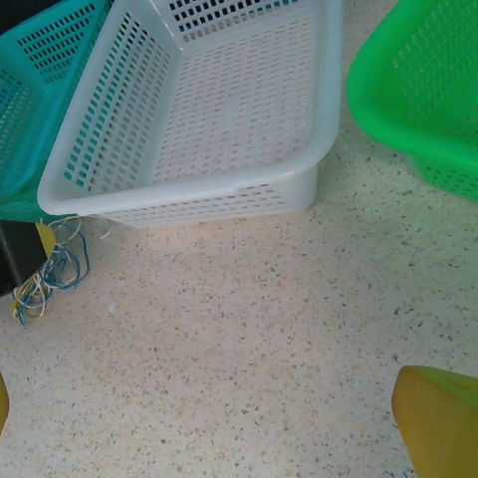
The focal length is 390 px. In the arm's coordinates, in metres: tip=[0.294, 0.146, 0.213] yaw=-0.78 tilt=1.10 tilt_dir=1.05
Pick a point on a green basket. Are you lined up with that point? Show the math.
Green basket: at (428, 79)
Going straight down, the gripper lands at: (343, 451)
Error right in the image ≈ 0.117 m
Error up in the image ≈ 0.231 m
Image right, in the arm's axes = (cos(yaw), sin(yaw)) = (cos(-0.78), sin(-0.78)) = (0.711, -0.703)
Image up, in the arm's axes = (-sin(yaw), cos(yaw)) = (0.703, 0.711)
Move = error right × image right + error up × image up = 0.117 × (0.711, -0.703) + 0.231 × (0.703, 0.711) = (0.246, 0.082) m
Goal = tip + move = (0.294, 0.146) + (0.246, 0.082) = (0.540, 0.228) m
Length of the move = √(0.246² + 0.082²) = 0.259 m
Lined up (within 0.02 m)? 0.259 ≥ 0.02, so no
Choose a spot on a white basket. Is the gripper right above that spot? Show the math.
White basket: at (203, 115)
Going straight down, the gripper lands at: (343, 451)
Error right in the image ≈ -0.082 m
Error up in the image ≈ 0.347 m
Image right, in the arm's axes = (cos(yaw), sin(yaw)) = (cos(-0.78), sin(-0.78)) = (0.711, -0.703)
Image up, in the arm's axes = (-sin(yaw), cos(yaw)) = (0.703, 0.711)
Move = error right × image right + error up × image up = -0.082 × (0.711, -0.703) + 0.347 × (0.703, 0.711) = (0.186, 0.304) m
Goal = tip + move = (0.294, 0.146) + (0.186, 0.304) = (0.480, 0.450) m
Length of the move = √(0.186² + 0.304²) = 0.356 m
Lined up (within 0.02 m)? 0.356 ≥ 0.02, so no
